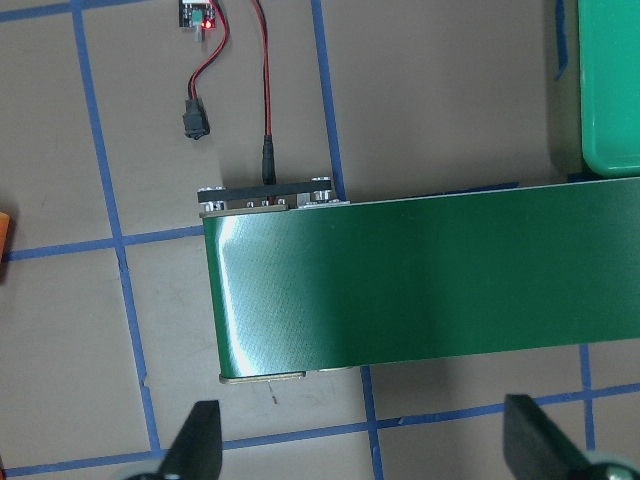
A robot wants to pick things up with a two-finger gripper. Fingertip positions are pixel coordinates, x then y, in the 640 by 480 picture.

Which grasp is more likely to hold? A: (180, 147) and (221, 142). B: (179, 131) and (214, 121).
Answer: B

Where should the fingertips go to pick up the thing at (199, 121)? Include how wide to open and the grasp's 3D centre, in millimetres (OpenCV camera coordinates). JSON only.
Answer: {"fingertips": [[175, 121], [216, 115]], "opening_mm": 42, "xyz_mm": [-130, -126, 476]}

